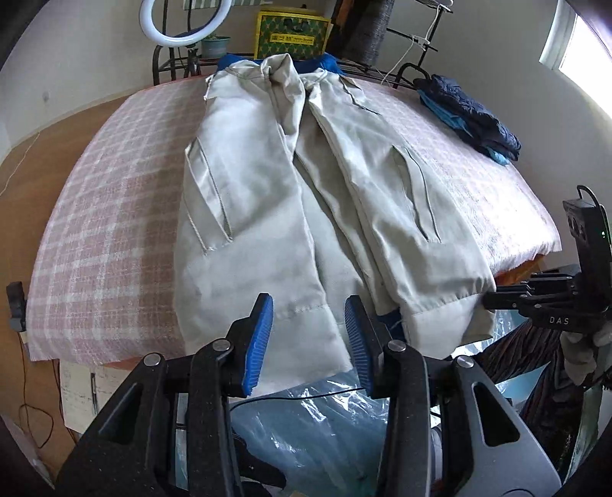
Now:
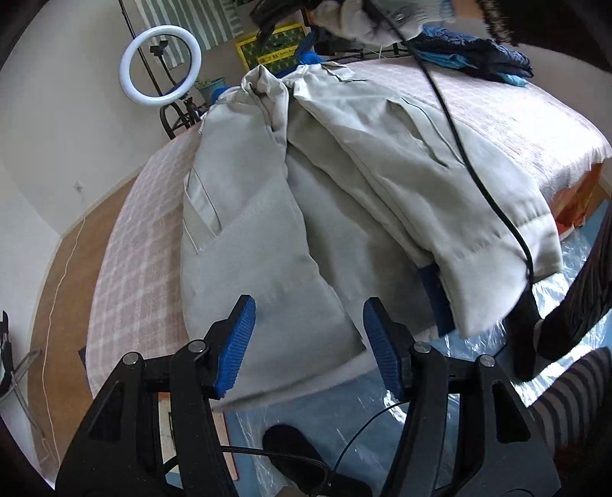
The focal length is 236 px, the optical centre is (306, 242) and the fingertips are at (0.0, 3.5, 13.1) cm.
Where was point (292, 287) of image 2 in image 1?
[303, 310]
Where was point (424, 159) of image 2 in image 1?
[411, 225]
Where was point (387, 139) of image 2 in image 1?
[386, 193]
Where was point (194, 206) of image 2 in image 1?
[201, 192]
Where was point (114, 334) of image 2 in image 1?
[67, 296]
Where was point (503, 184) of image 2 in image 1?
[463, 264]
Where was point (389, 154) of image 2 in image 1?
[386, 212]
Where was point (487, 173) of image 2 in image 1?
[453, 251]
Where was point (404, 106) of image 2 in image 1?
[407, 161]
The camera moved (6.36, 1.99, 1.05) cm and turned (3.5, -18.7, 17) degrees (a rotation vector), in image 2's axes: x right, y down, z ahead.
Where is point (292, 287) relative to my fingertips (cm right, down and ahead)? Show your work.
In image 1: (303, 310)
Lens distortion: small
Without the rotation = (303, 310) rotated by (-3.5, 18.7, -17) degrees = (407, 317)
Parallax in x = 407 - 292 = 115 px
Pixels from centre = 407 - 306 = 101 px
Depth = (focal length * move right - pixels from centre * move ahead) / parallax = (236 * 6.36 - 101 * 1.05) / 115 = (1500.96 - 106.05) / 115 = 1394.91 / 115 = 12.1 cm
Right of the camera = (x - centre x) * depth / focal length = (292 - 306) * 12.1 / 236 = -0.7 cm
Down from the camera = (y - centre y) * depth / focal length = (287 - 242) * 12.1 / 236 = 2.3 cm
Offset = (right, down, depth) - fingertips = (-0.7, 2.3, 12.1) - (0.0, 3.5, 13.1) = (-0.7, -1.2, -1.0) cm
If I closed now, would that point be between the fingertips? maybe
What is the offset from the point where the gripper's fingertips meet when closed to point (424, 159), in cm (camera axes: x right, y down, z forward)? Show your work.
In image 1: (411, 225)
Lens distortion: too large to triangulate
Estimated depth ~ 15.7 cm
Right of the camera ~ 9.0 cm
Down from the camera ~ -6.4 cm
Offset = (right, down, depth) - fingertips = (9.0, -6.4, 15.7) - (0.0, 3.5, 13.1) = (9.0, -9.9, 2.6) cm
If I closed now, would that point be between the fingertips? no
